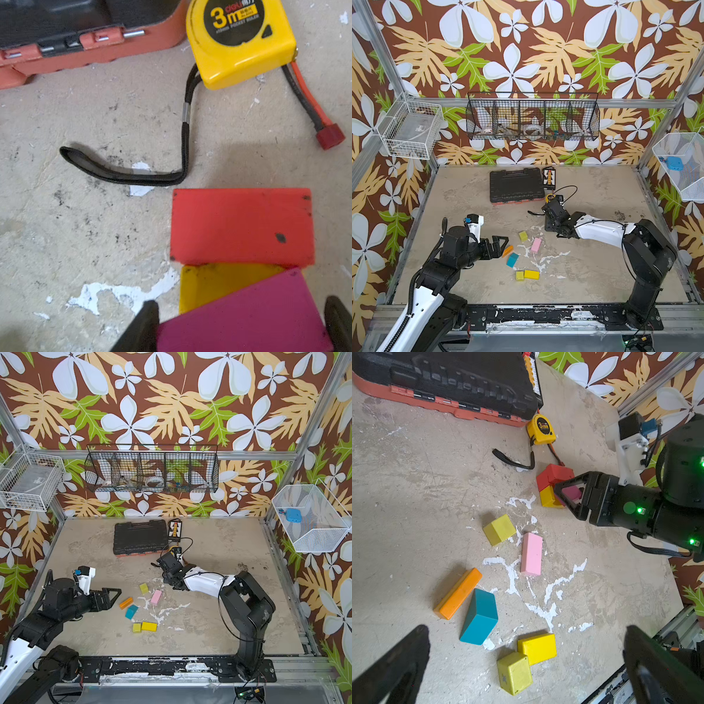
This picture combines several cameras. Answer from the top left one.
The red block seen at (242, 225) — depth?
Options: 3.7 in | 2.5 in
3.7 in
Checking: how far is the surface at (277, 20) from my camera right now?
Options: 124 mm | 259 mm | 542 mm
124 mm
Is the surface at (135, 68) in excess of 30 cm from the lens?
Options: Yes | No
No
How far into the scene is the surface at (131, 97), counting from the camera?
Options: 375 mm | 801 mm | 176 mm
176 mm
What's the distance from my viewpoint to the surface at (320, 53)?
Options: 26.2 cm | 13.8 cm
13.8 cm
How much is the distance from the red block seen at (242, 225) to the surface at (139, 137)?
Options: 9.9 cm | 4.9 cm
9.9 cm
